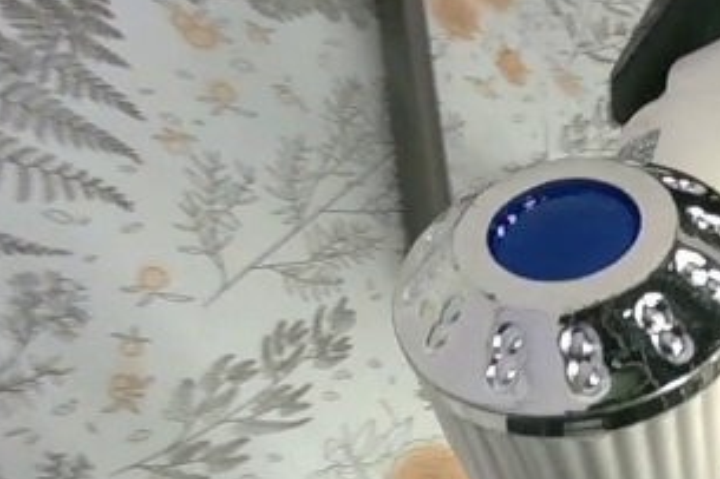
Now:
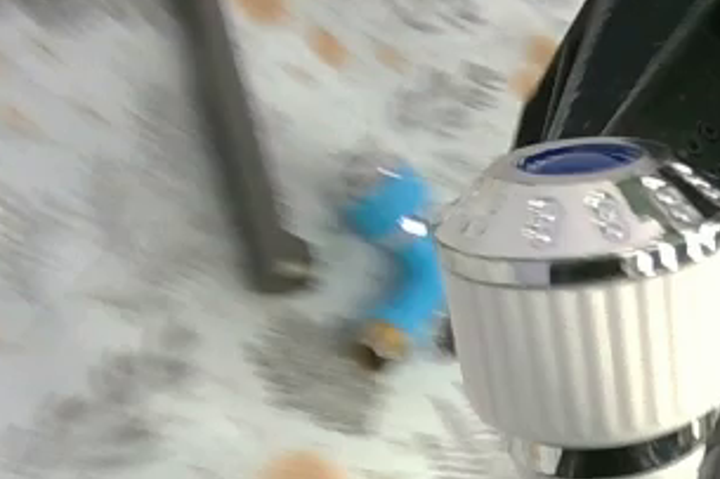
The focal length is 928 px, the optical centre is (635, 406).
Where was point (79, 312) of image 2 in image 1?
[255, 278]
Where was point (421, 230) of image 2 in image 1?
hidden
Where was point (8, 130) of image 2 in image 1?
[216, 102]
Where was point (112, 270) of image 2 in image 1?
[290, 243]
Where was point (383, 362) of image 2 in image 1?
hidden
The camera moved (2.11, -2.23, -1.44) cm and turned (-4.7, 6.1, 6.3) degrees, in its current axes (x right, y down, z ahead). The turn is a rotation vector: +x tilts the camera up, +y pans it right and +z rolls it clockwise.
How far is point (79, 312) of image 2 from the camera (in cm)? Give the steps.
In image 1: (255, 278)
Lens distortion: small
Corrected for the turn = (255, 278) rotated by (4.7, -6.1, -6.3) degrees = (111, 242)
Shift in y = 242 - 312 = -70 px
Pixels from centre = 242 - 406 = -164 px
Depth = (focal length · move down - pixels from centre · move ahead) / shift = (928 · (-2.23) - (-164) · (-1.44)) / (-70) = (-2069.44 - 236.16) / (-70) = -2305.6 / (-70) = 32.9 cm
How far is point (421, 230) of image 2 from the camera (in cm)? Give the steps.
In image 1: hidden, so can't triangulate
Depth by eye ≈ 43.4 cm
